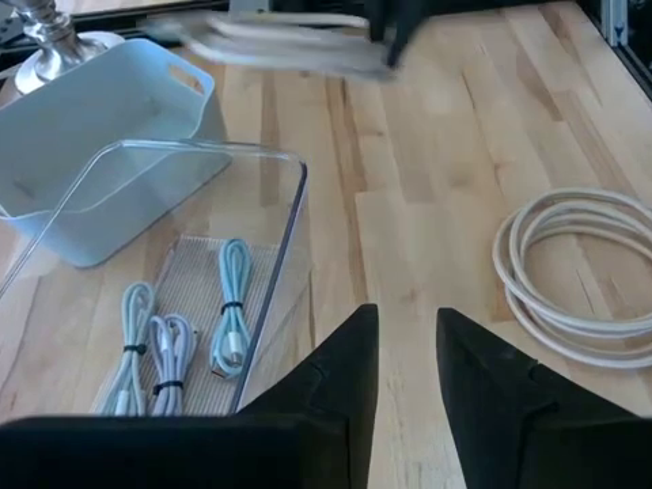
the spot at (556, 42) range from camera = 50.5 cm
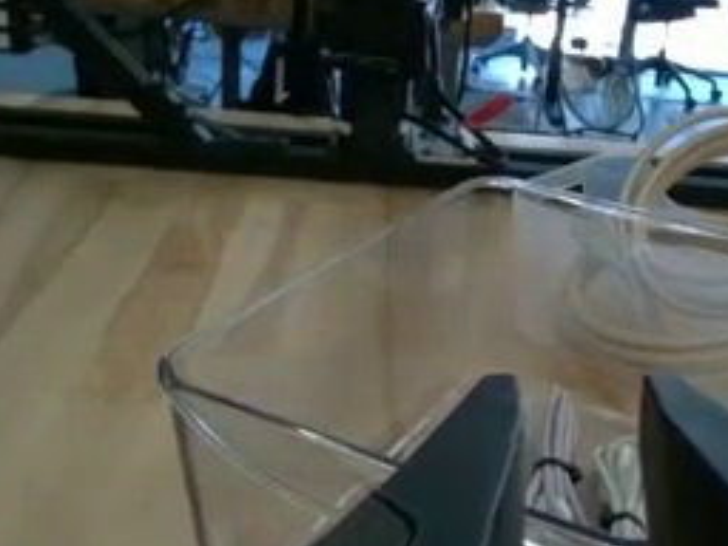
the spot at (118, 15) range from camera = 166.5 cm
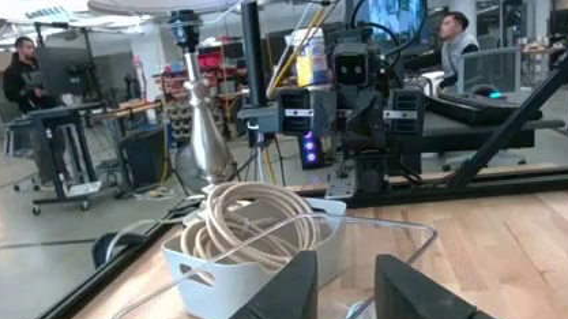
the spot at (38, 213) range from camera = 422.0 cm
